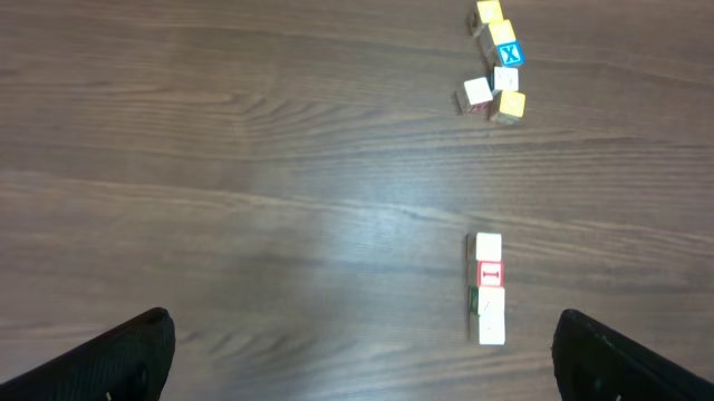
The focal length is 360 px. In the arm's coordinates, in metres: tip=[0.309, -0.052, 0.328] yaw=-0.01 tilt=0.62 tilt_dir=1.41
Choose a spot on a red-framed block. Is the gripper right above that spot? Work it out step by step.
Red-framed block: pixel (492, 269)
Spot straight below the gripper: (326, 274)
Gap right in the image ~ 0.188 m
Gap up in the image ~ 0.009 m
Image right, in the arm's axes = (cos(yaw), sin(yaw)) = (cos(-0.01), sin(-0.01)) = (1.000, -0.010)
Image up, in the arm's axes = (-sin(yaw), cos(yaw)) = (0.010, 1.000)
Move = gap right * image right + gap up * image up = 0.188 * (1.000, -0.010) + 0.009 * (0.010, 1.000) = (0.188, 0.007) m
New position = tip + move = (0.309, -0.052) + (0.188, 0.007) = (0.497, -0.045) m
Length of the move = sqrt(0.188**2 + 0.007**2) = 0.188 m
Lined up (within 0.02 m)? 0.188 >= 0.02, so no
